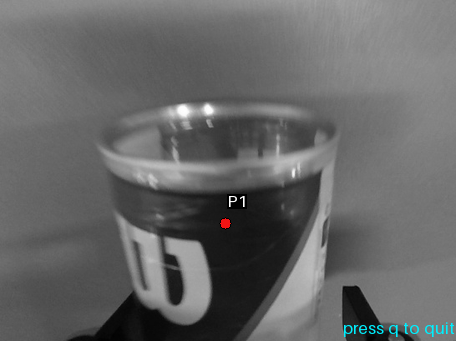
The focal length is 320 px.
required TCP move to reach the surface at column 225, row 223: left 0.002 metres, up 0.053 metres, back 0.064 metres
